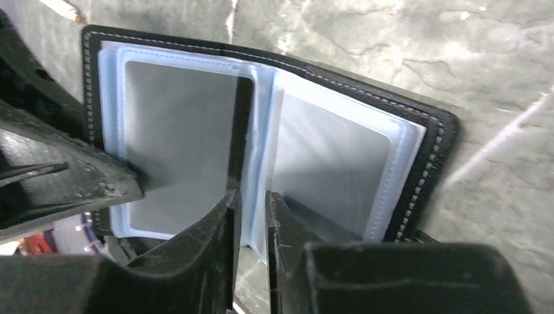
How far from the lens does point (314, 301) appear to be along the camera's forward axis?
0.03 metres

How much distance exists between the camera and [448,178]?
0.10m

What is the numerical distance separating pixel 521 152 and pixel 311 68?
69mm

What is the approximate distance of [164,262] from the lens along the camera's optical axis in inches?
2.84

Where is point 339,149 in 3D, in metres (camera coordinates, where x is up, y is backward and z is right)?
(0.003, -0.119, 0.022)

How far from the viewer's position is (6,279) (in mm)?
31

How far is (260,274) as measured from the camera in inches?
7.46

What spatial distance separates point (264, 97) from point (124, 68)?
0.182 feet

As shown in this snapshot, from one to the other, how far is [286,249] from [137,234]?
11.4 centimetres

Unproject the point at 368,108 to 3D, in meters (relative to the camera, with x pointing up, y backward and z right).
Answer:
(0.015, -0.108, 0.029)

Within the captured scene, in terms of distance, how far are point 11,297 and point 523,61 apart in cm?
10.8

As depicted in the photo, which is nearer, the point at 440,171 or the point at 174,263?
the point at 174,263

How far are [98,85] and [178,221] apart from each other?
7.1cm

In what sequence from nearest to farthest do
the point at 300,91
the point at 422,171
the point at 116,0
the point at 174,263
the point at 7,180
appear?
the point at 174,263 → the point at 422,171 → the point at 300,91 → the point at 7,180 → the point at 116,0

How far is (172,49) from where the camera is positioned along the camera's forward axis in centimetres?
12.8

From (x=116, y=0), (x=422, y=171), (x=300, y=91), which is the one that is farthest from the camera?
(x=116, y=0)

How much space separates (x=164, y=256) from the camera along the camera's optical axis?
0.08m

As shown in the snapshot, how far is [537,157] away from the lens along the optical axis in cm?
8.9

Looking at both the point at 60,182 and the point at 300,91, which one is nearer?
the point at 300,91

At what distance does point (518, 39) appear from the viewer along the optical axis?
0.09 metres

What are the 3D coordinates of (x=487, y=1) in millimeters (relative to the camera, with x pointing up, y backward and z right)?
(40, -88, 54)

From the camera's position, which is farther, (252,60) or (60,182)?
(60,182)
